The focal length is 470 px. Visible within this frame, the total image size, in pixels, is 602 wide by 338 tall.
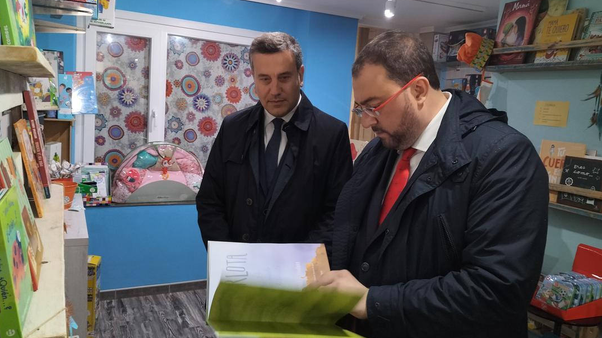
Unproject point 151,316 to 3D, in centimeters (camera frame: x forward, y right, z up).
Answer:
(385, -123, -121)

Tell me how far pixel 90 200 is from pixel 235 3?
8.82ft

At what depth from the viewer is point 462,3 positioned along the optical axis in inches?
197

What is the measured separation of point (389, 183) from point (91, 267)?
7.54 feet

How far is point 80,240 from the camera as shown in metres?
2.24

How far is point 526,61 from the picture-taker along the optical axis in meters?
3.02

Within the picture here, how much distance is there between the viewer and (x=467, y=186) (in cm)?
118

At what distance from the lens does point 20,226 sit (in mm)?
919

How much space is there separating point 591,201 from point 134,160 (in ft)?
11.2

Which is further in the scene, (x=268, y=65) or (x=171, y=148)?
(x=171, y=148)

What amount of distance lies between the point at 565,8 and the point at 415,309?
254 cm

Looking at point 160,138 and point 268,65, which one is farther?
point 160,138

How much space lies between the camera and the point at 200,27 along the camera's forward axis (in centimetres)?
512

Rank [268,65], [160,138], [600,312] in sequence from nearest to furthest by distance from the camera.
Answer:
[268,65], [600,312], [160,138]

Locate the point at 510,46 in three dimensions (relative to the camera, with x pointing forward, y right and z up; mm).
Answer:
(3104, 1394, 816)

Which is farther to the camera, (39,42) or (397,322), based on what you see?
(39,42)

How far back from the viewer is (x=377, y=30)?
650 centimetres

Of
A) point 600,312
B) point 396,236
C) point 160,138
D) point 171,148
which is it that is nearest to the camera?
point 396,236

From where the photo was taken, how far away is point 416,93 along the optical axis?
1343mm

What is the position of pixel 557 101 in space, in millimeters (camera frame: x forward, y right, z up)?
(2944, 1618, 430)

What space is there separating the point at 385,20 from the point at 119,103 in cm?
344

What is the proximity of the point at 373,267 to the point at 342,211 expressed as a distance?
0.74ft

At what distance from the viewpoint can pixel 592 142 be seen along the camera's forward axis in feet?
8.95
